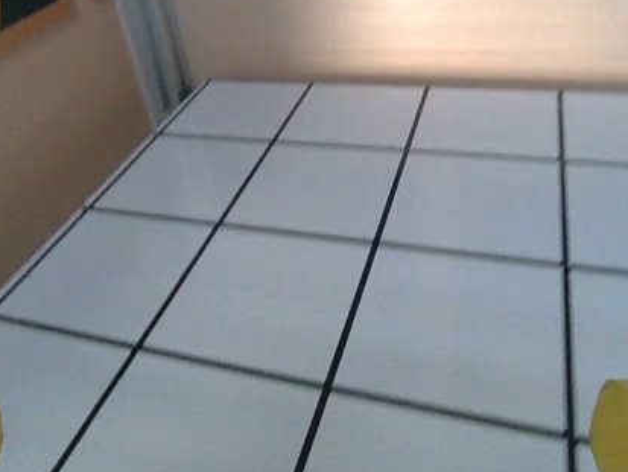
Prompt: Please determine how far apart point 134,235 and point 554,186 are.
A: 1105 mm B: 261 mm C: 537 mm D: 2274 mm
Response: B

Prompt: Tell me how far into the scene point 119,105 sits, measured from the camera.
A: 970 mm B: 516 mm
Response: B

Prompt: Tell me the distance between the camera and point 91,357.
A: 518 mm B: 302 mm
Response: B

Prompt: How far does the camera sit from point 180,148?
A: 215 mm B: 457 mm
Response: B

Prompt: Pick the nearer of point 52,227 and point 134,235.
A: point 134,235 B: point 52,227
Response: A

Prompt: What distance separates point 554,186 from the camera?
A: 891 mm B: 1382 mm C: 370 mm D: 574 mm
Response: C

